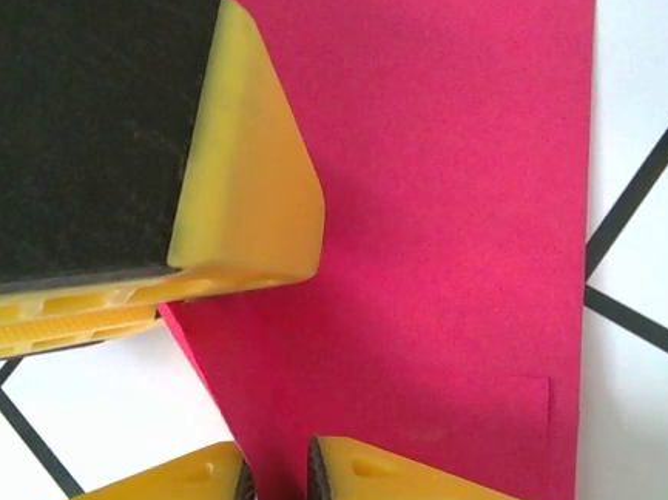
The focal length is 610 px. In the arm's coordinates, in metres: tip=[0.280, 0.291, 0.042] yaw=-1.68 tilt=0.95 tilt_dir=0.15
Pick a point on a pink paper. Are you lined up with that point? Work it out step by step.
Pink paper: at (440, 87)
Spot straight below the gripper: (282, 472)
Offset right in the picture ≈ 0.032 m
Offset up in the picture ≈ 0.086 m
Picture right, in the arm's axes = (cos(yaw), sin(yaw)) = (cos(-1.68), sin(-1.68)) = (-0.109, -0.994)
Picture up, in the arm's axes = (-sin(yaw), cos(yaw)) = (0.994, -0.109)
Move = offset right × picture right + offset up × picture up = 0.032 × (-0.109, -0.994) + 0.086 × (0.994, -0.109) = (0.082, -0.041) m
Target = tip + move = (0.280, 0.291) + (0.082, -0.041) = (0.362, 0.250) m
Length of the move = √(0.082² + (-0.041)²) = 0.092 m
Lined up (within 0.02 m)? 0.092 ≥ 0.02, so no
